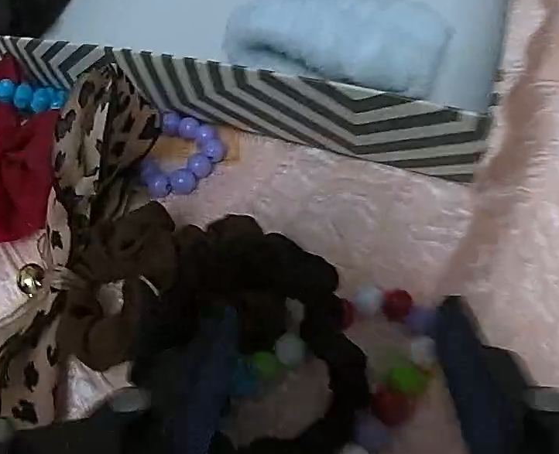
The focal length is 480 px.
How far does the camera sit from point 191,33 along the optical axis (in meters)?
0.23

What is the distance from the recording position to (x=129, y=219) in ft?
0.50

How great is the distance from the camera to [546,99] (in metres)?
0.16

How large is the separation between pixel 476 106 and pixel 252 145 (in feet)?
0.30

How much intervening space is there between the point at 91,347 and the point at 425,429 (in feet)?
0.33

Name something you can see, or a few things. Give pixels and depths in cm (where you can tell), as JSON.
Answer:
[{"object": "striped box", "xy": [294, 110], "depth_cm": 16.3}, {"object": "red bow", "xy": [4, 172], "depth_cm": 17.6}, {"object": "black scrunchie", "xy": [325, 335], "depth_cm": 12.6}, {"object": "brown scrunchie", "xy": [124, 257], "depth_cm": 14.8}, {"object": "purple bead bracelet", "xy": [186, 157]}, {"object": "pale blue scrunchie", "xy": [333, 41], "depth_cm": 16.1}]

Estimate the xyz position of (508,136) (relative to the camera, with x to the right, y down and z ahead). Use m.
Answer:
(0.086, -0.033, 0.163)

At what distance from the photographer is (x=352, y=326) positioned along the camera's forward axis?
0.461 ft

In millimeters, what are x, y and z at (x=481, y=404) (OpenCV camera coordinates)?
(38, 35, 81)

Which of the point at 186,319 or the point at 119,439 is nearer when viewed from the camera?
the point at 119,439

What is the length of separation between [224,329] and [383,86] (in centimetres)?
9.9

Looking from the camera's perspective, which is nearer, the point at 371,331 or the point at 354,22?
the point at 371,331

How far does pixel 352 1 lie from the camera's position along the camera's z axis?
0.554ft

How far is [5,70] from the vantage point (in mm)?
200

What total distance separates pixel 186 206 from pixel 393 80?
0.09m

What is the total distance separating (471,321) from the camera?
103mm

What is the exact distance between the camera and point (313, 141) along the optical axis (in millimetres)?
176

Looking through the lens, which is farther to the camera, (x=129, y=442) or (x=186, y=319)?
(x=186, y=319)
